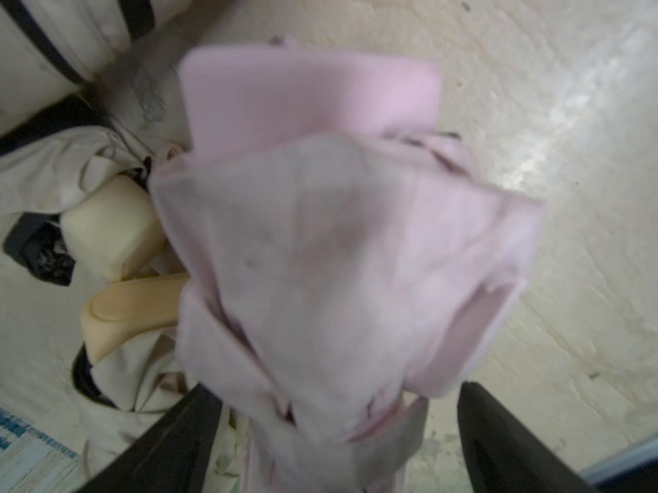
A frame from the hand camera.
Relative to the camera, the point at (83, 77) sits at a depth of 7.3 cm.
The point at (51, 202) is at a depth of 8.9 cm.
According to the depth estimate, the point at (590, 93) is 7.3 cm from the camera.
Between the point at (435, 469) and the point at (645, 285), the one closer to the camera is the point at (645, 285).
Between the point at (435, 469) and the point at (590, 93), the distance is 17.8 cm.
